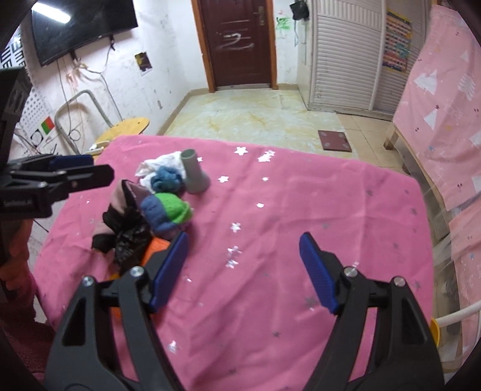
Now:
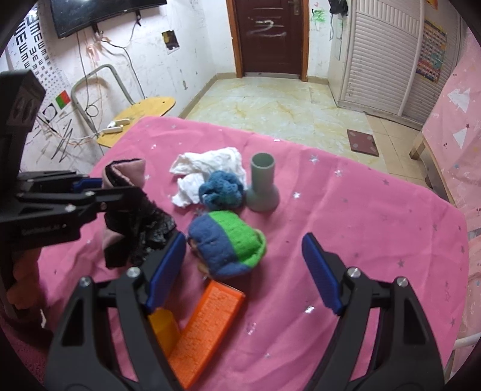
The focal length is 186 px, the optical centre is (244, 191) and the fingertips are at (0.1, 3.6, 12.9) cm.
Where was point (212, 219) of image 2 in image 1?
[155, 196]
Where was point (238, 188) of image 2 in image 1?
[177, 177]
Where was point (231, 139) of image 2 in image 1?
[179, 146]
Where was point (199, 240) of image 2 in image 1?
[145, 208]
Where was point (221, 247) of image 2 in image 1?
[158, 211]
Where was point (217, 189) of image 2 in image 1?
[161, 178]
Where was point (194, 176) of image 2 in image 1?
[151, 175]
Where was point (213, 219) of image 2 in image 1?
[156, 196]
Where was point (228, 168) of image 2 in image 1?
[172, 165]
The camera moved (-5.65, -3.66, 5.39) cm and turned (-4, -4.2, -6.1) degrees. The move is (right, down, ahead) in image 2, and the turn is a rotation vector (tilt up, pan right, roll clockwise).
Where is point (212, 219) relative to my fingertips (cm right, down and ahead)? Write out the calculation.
Match in image 1: (155, 196)
Lens distortion: small
Corrected for the turn = (155, 196) rotated by (4, 4.2, 6.1) degrees = (172, 175)
Parallax in y = 175 - 219 = -44 px
Pixels from centre = 175 - 191 = -16 px
Depth = (focal length * move down - pixels from centre * move ahead) / parallax = (186 * (-3.66) - (-16) * 5.39) / (-44) = (-680.76 - (-86.24)) / (-44) = -594.52 / (-44) = 13.5 cm
Right of the camera = (x - centre x) * depth / focal length = (212 - 244) * 13.5 / 186 = -2.3 cm
Down from the camera = (y - centre y) * depth / focal length = (219 - 191) * 13.5 / 186 = 2.0 cm
Offset = (right, down, depth) - fingertips = (-2.3, 2.0, 13.5) - (0.1, 3.6, 12.9) = (-2.4, -1.6, 0.6) cm
Between the fingers? maybe
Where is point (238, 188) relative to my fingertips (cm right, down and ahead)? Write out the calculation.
Match in image 1: (177, 177)
Lens distortion: too large to triangulate
Depth by eye: about 15.8 cm
Right of the camera = (x - centre x) * depth / focal length = (238 - 244) * 15.8 / 186 = -0.5 cm
Down from the camera = (y - centre y) * depth / focal length = (188 - 191) * 15.8 / 186 = -0.3 cm
Offset = (right, down, depth) - fingertips = (-0.5, -0.3, 15.8) - (0.1, 3.6, 12.9) = (-0.6, -3.9, 2.9) cm
Between the fingers? no
